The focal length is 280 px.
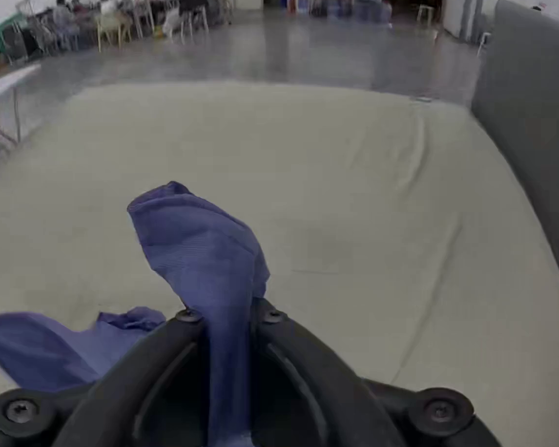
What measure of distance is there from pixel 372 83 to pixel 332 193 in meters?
2.283

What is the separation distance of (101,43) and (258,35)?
324.4 centimetres

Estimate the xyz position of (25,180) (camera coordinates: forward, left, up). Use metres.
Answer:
(0.659, 0.852, 0.113)

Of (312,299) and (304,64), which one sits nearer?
(312,299)

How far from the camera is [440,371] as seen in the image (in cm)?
39.5

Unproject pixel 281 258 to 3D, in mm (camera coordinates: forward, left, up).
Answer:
(541, -6, -68)

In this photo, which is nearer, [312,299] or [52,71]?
[312,299]

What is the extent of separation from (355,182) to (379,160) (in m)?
0.126

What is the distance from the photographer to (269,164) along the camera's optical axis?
2.356 feet

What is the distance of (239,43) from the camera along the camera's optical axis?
3.288 meters

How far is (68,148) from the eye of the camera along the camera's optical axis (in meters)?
0.775

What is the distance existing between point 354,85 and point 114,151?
2.286 meters

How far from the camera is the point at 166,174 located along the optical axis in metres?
0.687

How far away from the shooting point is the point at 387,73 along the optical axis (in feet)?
8.564

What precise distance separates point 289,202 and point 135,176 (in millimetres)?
424

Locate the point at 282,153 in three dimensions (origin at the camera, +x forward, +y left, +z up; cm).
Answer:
(74.7, -1.1, 19.0)

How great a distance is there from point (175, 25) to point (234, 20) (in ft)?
4.746

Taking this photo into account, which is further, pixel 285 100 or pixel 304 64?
pixel 304 64

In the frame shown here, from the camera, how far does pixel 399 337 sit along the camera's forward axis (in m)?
0.440

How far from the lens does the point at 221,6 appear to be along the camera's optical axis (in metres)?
3.788

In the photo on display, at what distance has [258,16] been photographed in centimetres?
471.8

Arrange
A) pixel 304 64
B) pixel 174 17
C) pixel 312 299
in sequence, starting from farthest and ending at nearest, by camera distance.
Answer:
1. pixel 174 17
2. pixel 304 64
3. pixel 312 299

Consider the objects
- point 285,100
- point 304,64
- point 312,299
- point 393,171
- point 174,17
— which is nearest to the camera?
point 312,299
